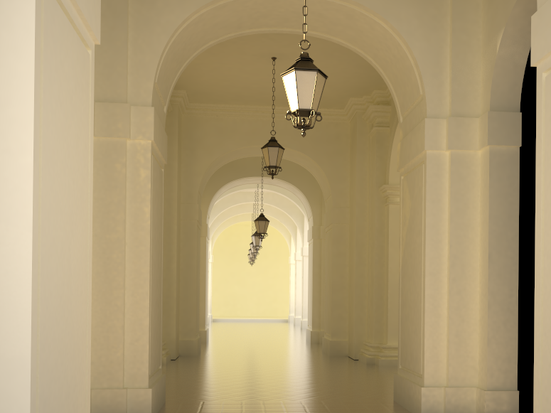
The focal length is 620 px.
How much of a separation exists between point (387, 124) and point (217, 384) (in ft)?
25.6

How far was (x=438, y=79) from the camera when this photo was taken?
854 centimetres

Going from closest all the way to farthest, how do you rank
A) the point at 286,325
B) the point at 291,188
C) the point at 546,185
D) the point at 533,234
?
the point at 546,185, the point at 533,234, the point at 291,188, the point at 286,325

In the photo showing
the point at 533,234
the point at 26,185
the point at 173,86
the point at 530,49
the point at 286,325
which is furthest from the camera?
the point at 286,325

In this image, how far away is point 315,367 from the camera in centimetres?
1360

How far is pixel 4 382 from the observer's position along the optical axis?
3.40 metres

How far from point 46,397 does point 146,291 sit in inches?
168

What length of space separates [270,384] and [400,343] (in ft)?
9.34

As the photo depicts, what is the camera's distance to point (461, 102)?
842cm

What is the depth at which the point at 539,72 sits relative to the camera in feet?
17.3

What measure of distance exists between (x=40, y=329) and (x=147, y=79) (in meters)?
5.23

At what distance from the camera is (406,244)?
9.19 metres

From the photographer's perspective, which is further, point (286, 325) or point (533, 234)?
point (286, 325)

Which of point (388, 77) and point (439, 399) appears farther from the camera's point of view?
point (388, 77)

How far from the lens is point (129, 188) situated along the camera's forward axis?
319 inches

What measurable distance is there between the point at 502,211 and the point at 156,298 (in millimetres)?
4747

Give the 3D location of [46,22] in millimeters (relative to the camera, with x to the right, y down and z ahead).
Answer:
(-1338, -1063, 3909)

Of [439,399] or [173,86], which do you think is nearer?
[439,399]

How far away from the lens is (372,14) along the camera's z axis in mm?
8724

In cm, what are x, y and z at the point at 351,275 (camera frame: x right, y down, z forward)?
(199, 180, 1615)

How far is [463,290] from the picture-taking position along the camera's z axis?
26.5 ft

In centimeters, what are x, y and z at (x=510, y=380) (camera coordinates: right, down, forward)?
(302, 221, 763)

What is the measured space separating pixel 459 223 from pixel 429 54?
2.30 metres
